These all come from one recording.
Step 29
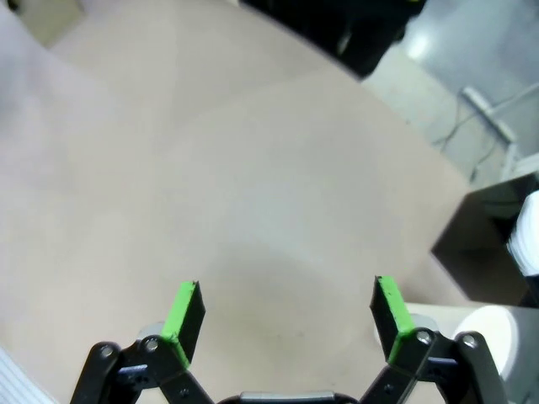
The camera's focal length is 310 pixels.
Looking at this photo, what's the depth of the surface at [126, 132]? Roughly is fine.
336 millimetres
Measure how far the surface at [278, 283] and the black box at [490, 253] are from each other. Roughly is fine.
237 millimetres
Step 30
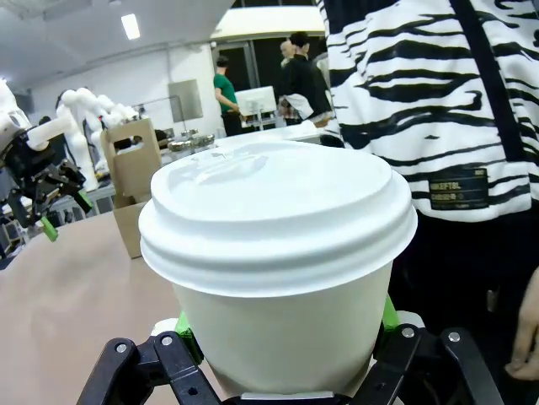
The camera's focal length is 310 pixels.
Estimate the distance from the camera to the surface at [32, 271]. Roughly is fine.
498 millimetres
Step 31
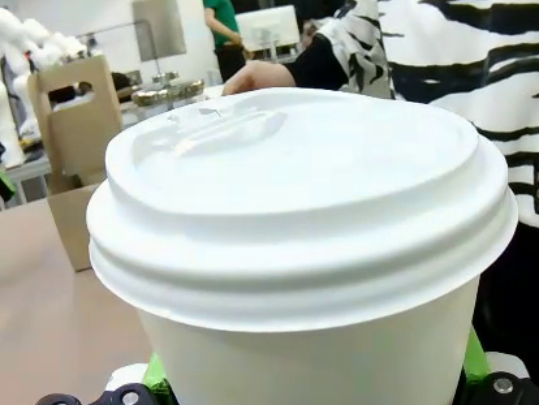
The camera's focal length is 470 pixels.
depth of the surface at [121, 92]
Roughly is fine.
2087 millimetres
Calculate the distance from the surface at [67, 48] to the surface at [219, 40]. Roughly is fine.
2367 millimetres
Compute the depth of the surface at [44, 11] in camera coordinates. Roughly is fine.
5426 millimetres
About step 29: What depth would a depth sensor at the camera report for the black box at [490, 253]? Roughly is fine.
263 millimetres
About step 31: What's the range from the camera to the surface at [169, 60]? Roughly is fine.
6114 millimetres
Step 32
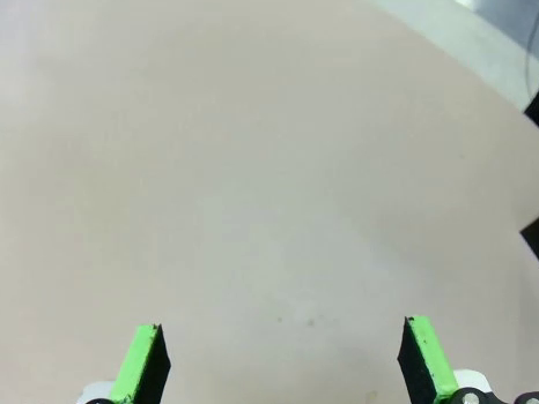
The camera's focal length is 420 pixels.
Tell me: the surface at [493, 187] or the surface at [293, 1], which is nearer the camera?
The surface at [493, 187]
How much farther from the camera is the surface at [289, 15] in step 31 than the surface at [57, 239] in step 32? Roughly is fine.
4612 millimetres
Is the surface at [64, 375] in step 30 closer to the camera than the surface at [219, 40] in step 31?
Yes
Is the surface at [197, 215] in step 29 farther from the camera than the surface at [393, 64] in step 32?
No
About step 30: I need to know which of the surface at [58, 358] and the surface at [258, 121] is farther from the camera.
The surface at [258, 121]
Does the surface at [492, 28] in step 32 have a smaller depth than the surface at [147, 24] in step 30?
Yes
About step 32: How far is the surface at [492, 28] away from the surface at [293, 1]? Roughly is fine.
1499 millimetres
